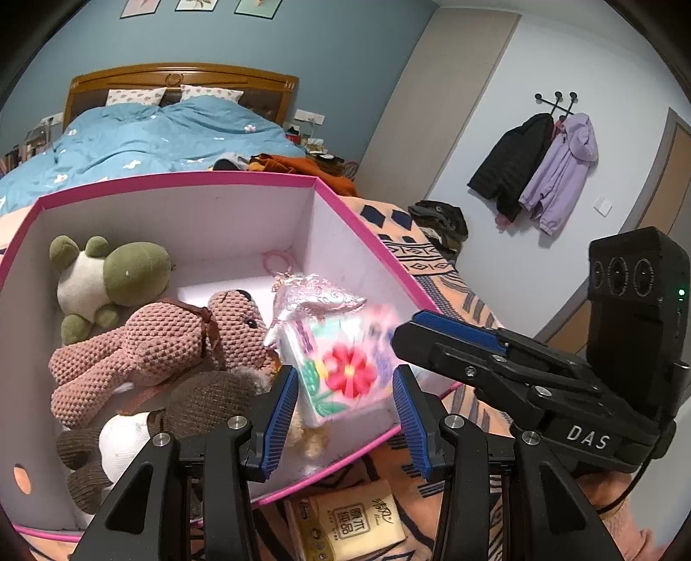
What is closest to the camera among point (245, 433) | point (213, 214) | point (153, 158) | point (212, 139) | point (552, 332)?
point (245, 433)

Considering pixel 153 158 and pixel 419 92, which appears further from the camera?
pixel 419 92

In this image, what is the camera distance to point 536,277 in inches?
45.40

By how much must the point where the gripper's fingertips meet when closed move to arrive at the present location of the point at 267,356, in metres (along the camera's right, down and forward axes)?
(-0.055, 0.000, 0.043)

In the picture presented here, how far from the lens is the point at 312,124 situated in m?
1.776

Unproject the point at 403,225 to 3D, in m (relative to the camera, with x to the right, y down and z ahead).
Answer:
(0.115, -0.164, 0.528)

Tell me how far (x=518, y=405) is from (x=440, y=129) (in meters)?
1.972

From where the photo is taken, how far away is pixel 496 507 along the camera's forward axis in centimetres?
17.5

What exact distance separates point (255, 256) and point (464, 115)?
5.902ft

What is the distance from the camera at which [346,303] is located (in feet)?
0.593

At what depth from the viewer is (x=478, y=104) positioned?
120.6 centimetres

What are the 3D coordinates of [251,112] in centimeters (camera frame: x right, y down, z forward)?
(-60.0, -119.9, 126.2)

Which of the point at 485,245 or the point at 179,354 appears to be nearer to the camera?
the point at 179,354

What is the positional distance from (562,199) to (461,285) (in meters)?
1.062

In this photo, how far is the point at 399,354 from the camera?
11.9 centimetres

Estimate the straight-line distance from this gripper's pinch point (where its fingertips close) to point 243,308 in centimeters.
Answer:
8.6

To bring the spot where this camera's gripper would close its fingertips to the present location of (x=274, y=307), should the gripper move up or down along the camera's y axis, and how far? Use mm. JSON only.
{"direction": "up", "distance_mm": 33}

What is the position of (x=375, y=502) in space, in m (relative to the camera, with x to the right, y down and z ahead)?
(0.019, 0.133, 0.142)

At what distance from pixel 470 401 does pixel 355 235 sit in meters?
0.222

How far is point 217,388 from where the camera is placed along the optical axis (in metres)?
0.119

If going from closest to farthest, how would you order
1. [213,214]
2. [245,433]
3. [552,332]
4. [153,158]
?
[245,433]
[213,214]
[153,158]
[552,332]

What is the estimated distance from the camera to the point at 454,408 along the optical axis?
0.836 ft

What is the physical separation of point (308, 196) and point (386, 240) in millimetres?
217

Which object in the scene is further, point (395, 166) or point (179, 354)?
point (395, 166)

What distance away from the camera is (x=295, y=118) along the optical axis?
1.684 m

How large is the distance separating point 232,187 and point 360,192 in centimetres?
226.4

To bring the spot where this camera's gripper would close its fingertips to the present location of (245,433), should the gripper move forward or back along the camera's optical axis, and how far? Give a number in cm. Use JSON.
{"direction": "back", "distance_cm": 5.9}
